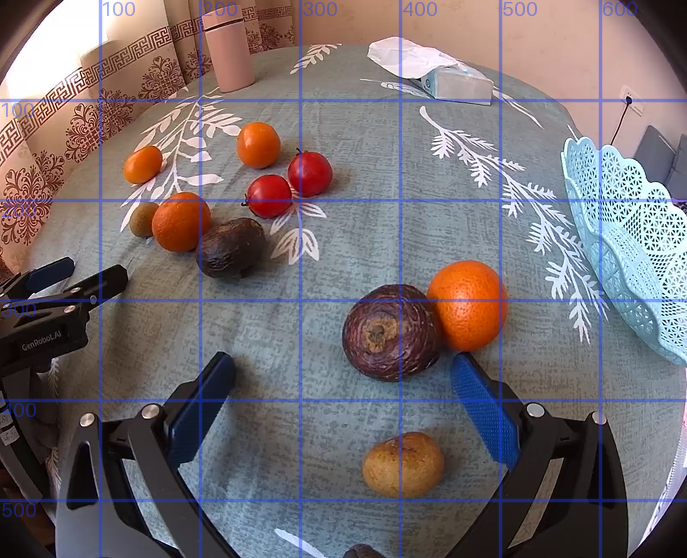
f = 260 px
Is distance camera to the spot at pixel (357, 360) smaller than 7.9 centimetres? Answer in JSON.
{"estimate": false}
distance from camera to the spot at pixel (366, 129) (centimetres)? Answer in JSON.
{"estimate_cm": 21.6}
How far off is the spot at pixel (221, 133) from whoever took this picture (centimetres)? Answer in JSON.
{"estimate_cm": 23.4}
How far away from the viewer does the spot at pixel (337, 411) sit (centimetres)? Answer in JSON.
{"estimate_cm": 9.8}
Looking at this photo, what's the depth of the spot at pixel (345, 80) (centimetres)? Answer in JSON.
{"estimate_cm": 29.8}
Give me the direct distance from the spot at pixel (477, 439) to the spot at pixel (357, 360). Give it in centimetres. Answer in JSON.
{"estimate_cm": 6.5}
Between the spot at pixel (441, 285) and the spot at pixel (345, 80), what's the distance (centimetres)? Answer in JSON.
{"estimate_cm": 35.1}
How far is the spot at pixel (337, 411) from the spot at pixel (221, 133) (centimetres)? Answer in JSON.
{"estimate_cm": 28.3}
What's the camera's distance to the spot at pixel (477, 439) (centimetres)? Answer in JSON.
{"estimate_cm": 8.7}
